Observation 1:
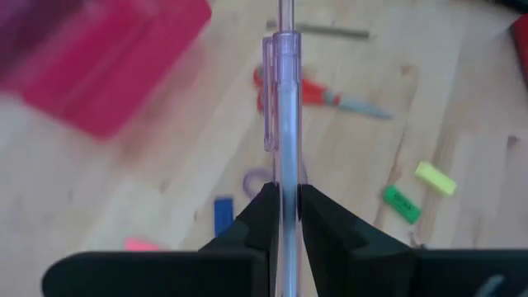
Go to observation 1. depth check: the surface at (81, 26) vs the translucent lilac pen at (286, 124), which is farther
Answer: surface at (81, 26)
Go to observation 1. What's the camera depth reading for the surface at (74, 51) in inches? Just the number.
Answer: 12.7
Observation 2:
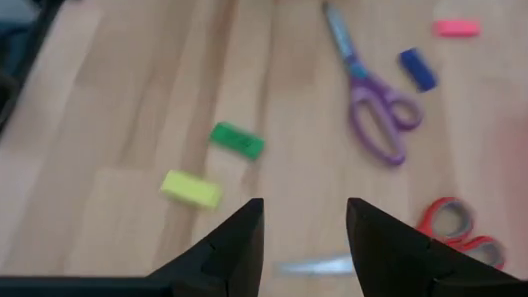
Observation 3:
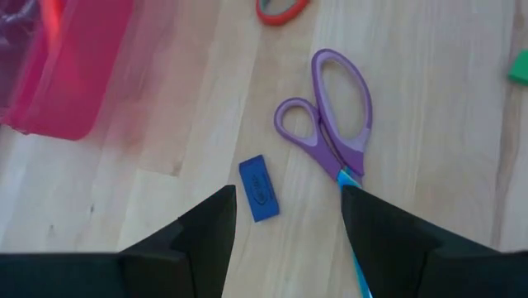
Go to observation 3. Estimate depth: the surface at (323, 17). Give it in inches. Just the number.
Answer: 8.9
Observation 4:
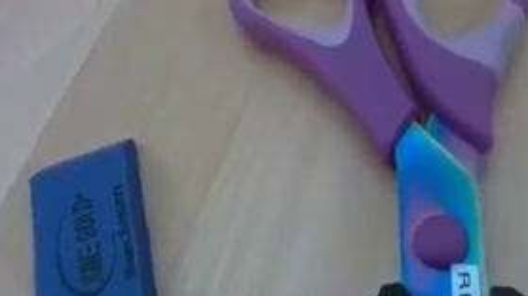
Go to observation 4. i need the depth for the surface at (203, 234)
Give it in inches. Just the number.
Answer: 5.1
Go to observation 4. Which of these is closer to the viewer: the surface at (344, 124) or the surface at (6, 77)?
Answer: surface at (344, 124)
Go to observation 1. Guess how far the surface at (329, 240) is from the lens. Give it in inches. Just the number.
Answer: 2.8
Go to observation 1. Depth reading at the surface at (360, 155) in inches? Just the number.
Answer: 13.4
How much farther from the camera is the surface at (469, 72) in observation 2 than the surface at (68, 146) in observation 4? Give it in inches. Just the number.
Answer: 7.8
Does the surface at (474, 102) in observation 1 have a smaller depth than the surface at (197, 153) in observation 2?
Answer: no
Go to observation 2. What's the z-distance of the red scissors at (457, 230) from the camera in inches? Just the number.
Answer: 11.0
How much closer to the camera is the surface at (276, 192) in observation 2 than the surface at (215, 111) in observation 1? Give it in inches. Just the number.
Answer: 2.2
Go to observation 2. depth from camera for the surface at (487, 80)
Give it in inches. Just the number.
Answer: 13.8
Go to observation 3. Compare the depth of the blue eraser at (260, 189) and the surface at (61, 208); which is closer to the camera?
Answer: blue eraser at (260, 189)
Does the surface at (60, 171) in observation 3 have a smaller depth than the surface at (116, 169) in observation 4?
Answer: no
